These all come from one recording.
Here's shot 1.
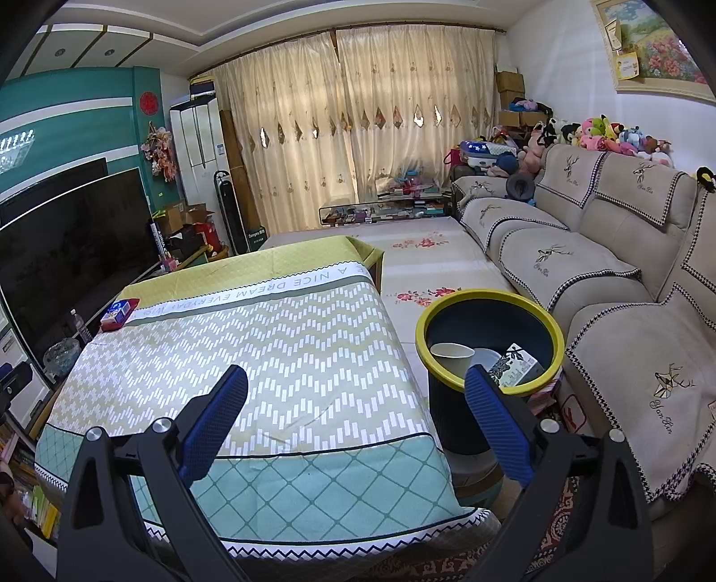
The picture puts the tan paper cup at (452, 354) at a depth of 0.41 m.
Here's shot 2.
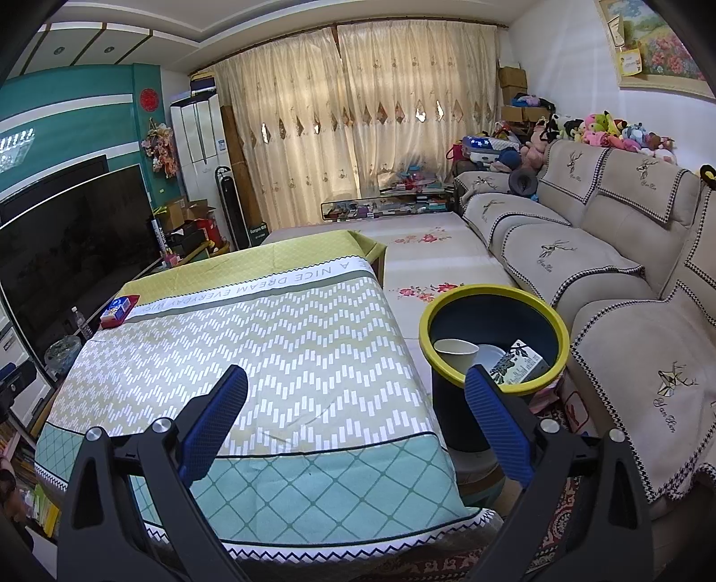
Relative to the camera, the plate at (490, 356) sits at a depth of 0.44 m.
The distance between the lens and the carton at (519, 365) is 0.34 m.
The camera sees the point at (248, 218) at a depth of 2.69 m.
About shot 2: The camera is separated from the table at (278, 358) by 0.30 m.
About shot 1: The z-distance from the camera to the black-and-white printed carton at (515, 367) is 0.35 m.
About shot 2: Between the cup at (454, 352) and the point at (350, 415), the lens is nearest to the point at (350, 415).
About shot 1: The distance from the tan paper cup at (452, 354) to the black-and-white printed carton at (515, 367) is 0.10 m.
